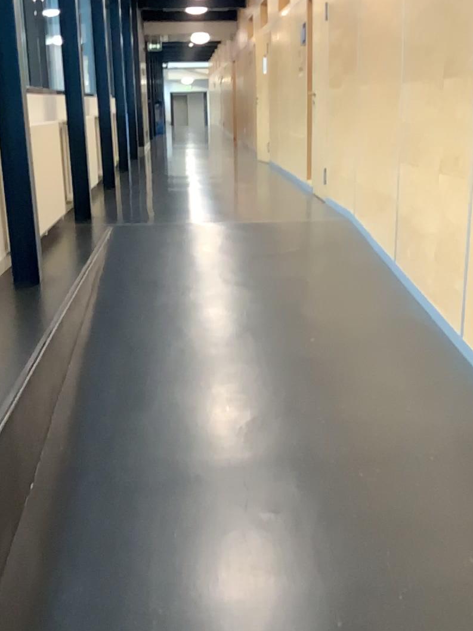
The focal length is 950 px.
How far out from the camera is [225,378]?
454 centimetres

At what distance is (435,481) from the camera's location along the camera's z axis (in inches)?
138

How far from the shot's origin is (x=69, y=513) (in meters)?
3.31

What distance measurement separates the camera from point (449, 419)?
13.2 feet

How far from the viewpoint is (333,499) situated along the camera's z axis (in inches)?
133

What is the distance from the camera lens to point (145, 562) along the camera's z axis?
3.00m

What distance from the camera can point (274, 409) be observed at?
417 centimetres

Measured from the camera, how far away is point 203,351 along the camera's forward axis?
16.1 feet

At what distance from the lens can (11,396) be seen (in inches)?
131
